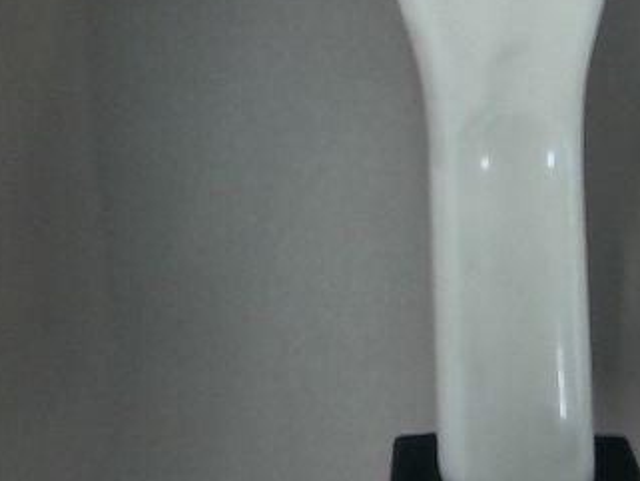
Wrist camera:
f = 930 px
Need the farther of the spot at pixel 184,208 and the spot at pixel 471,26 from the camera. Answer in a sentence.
As for the spot at pixel 184,208 and the spot at pixel 471,26, the farther away is the spot at pixel 184,208.
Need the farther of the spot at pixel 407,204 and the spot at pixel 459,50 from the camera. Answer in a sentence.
As for the spot at pixel 407,204 and the spot at pixel 459,50, the farther away is the spot at pixel 407,204.
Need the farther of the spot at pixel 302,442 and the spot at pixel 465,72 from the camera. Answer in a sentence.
As for the spot at pixel 302,442 and the spot at pixel 465,72, the farther away is the spot at pixel 302,442.
